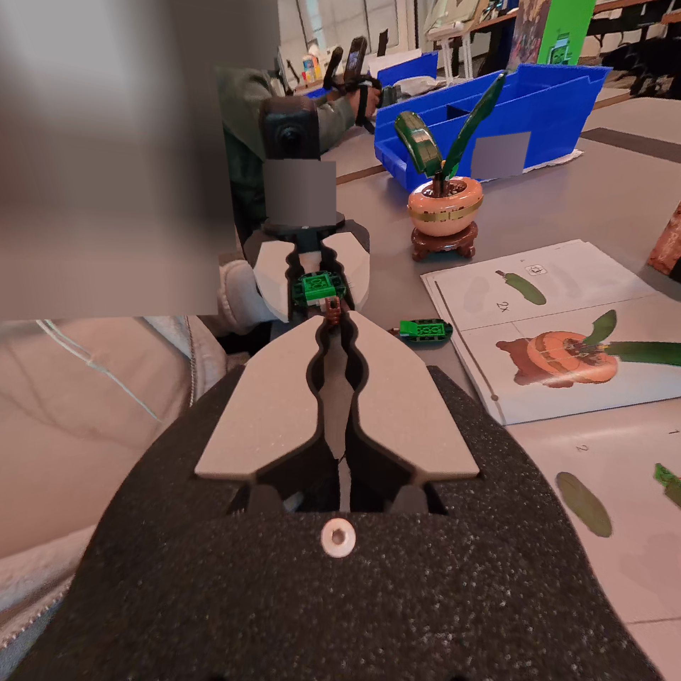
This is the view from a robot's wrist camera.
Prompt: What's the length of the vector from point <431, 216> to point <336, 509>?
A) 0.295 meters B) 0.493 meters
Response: A)

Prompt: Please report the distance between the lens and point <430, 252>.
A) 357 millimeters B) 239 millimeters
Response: A)

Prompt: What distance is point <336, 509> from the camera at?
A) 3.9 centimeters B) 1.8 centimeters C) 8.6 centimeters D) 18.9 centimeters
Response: D)

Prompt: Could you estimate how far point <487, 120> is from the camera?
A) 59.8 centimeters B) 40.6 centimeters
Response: B)

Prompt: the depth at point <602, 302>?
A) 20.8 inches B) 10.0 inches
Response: B)

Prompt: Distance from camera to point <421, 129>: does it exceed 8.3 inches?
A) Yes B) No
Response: A)

